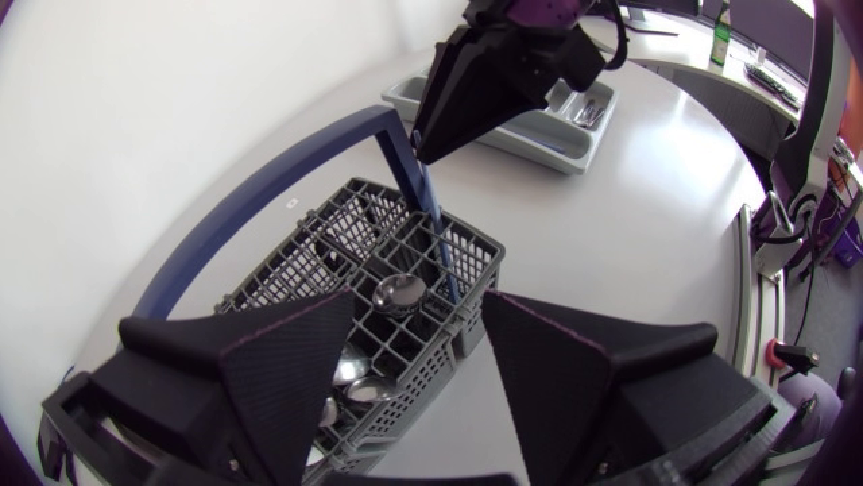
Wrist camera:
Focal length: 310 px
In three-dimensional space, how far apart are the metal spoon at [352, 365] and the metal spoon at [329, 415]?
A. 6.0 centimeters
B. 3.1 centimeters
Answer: B
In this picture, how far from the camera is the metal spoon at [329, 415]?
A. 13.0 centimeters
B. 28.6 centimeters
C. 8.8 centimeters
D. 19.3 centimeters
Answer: A
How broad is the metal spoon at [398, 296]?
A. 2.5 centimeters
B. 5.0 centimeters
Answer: A
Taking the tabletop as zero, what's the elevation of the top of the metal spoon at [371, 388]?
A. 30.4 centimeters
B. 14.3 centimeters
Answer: B
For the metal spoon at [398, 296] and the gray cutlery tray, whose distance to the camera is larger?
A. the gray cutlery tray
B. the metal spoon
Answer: A
